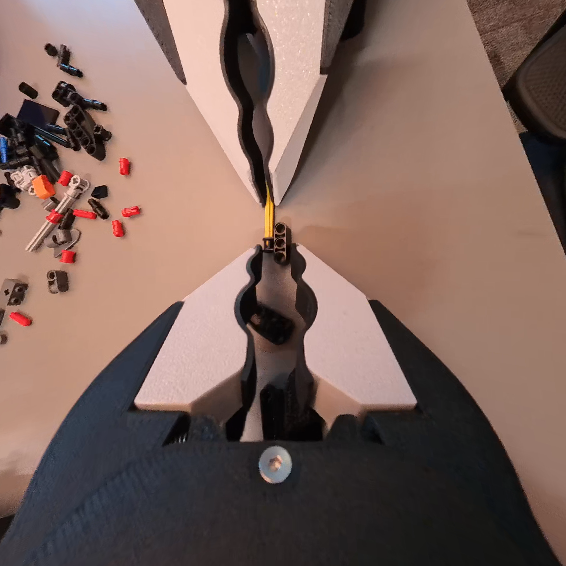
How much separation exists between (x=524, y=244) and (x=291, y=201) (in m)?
0.118

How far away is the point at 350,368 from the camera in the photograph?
0.072 meters

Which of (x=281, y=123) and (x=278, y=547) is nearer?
(x=278, y=547)

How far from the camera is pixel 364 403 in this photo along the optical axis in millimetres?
64

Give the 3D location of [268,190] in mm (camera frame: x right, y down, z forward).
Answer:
(-8, -51, 146)

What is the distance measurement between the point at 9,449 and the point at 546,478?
1.006ft

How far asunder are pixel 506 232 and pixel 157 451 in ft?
0.550

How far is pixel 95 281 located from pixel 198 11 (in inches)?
6.18

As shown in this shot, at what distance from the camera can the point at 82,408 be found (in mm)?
62

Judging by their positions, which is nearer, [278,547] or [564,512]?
[278,547]

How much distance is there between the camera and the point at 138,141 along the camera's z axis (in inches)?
6.93

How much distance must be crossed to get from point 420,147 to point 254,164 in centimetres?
8.9

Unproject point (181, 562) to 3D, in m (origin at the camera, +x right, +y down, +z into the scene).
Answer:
(-0.015, 0.040, 0.040)

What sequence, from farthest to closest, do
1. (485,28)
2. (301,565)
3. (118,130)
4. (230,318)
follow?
(485,28) > (118,130) > (230,318) > (301,565)

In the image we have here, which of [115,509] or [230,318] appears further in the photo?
[230,318]

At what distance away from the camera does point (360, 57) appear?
0.152m

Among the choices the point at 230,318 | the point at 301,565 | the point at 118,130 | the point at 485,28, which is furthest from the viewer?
the point at 485,28

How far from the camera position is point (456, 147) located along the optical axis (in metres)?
0.141

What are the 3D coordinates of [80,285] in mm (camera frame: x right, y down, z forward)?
(-135, 1, 178)

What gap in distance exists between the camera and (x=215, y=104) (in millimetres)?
117

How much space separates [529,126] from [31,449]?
1.346 feet

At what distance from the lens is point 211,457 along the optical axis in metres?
0.051

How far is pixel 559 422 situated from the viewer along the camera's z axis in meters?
0.128
